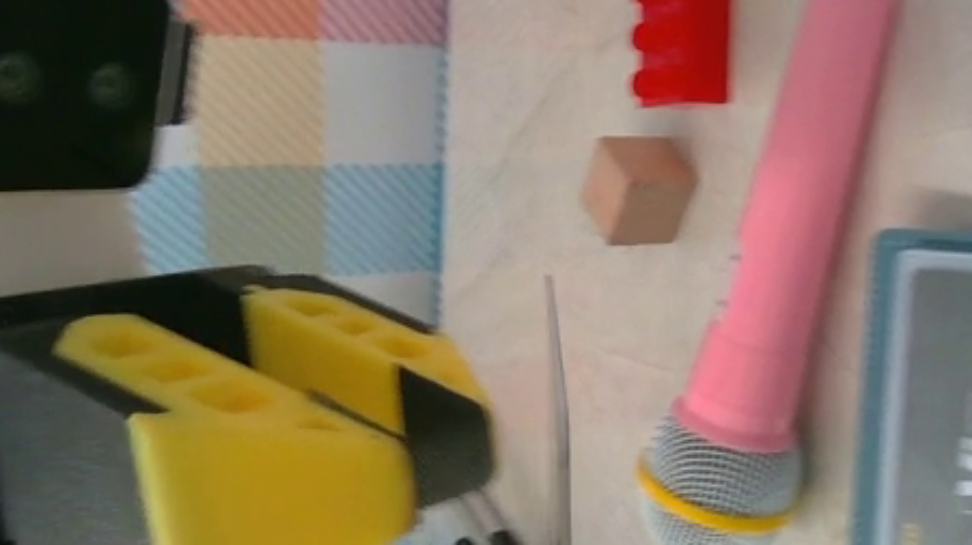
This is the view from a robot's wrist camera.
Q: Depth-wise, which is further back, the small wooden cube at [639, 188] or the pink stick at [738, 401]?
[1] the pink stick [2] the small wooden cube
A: [2] the small wooden cube
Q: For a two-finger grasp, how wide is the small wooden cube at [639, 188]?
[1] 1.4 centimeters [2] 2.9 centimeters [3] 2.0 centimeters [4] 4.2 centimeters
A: [4] 4.2 centimeters
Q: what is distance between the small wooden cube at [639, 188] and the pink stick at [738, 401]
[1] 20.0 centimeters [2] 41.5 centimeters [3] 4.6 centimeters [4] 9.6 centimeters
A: [4] 9.6 centimeters
